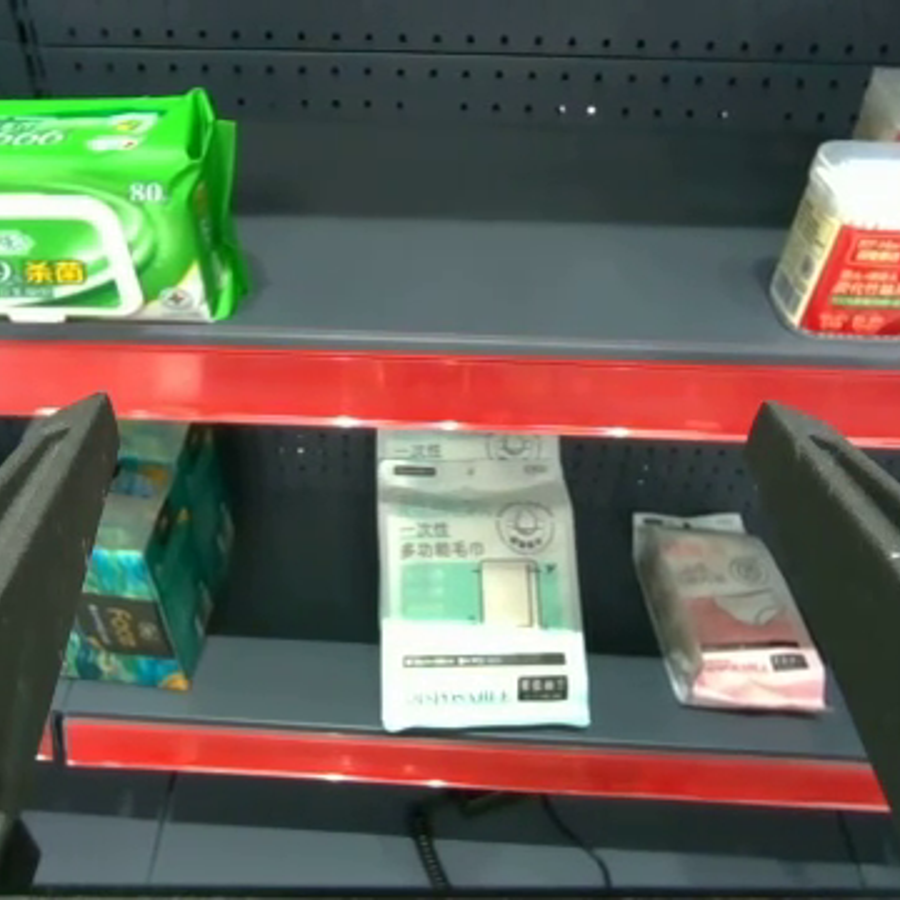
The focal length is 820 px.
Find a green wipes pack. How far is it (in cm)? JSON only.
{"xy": [31, 211], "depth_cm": 36.9}
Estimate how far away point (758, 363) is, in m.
0.407
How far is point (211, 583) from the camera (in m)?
0.778
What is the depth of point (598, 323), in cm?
42.7
